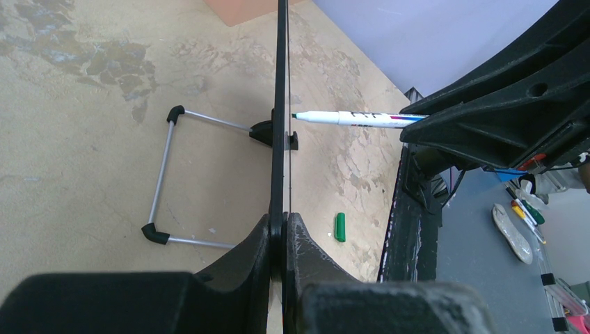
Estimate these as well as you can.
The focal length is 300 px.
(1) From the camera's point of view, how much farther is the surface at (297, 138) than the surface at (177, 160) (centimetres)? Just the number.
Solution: 12.9
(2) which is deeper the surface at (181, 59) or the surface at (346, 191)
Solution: surface at (346, 191)
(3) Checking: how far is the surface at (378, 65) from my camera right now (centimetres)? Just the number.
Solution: 81.0
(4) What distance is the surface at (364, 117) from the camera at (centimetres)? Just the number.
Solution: 20.7
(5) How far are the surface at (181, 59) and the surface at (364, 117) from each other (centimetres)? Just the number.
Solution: 29.4
